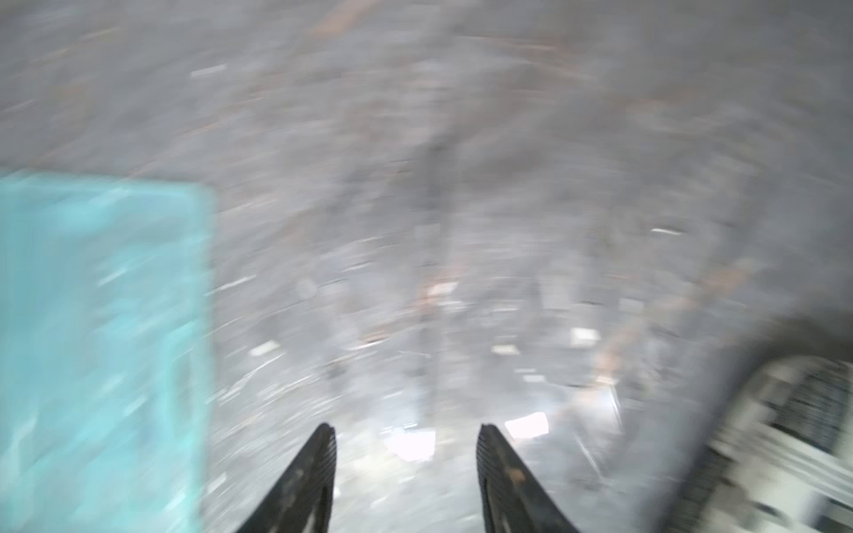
the depth at the blue case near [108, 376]? Roughly is fine. Somewhere near 22 cm.
Find the left/right offset of the blue case relative to the tips of the gripper. Roughly is fine. Looks like 23 cm to the left.
